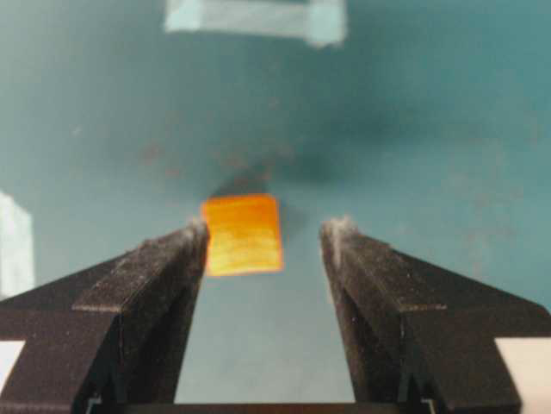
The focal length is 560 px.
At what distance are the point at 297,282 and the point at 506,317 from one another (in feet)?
0.462

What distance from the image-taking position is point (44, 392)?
0.078 metres

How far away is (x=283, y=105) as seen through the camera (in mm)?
215

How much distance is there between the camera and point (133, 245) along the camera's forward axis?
0.704 feet

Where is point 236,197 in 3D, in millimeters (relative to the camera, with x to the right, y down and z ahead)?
(-14, -7, 213)

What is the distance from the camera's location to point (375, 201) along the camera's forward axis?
222 millimetres

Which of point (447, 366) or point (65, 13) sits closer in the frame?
point (447, 366)

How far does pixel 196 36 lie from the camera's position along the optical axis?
8.28 inches

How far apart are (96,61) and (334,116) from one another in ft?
0.301

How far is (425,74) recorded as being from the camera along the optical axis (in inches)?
8.63

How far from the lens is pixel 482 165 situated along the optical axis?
224 millimetres

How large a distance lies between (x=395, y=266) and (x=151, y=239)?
0.127m

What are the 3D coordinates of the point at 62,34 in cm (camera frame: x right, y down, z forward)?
(-7.7, -6.6, 20.6)

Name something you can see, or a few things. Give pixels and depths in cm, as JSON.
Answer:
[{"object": "block", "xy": [242, 234], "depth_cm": 19.8}]

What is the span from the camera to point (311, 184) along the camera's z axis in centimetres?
21.9

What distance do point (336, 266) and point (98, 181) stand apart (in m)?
0.104
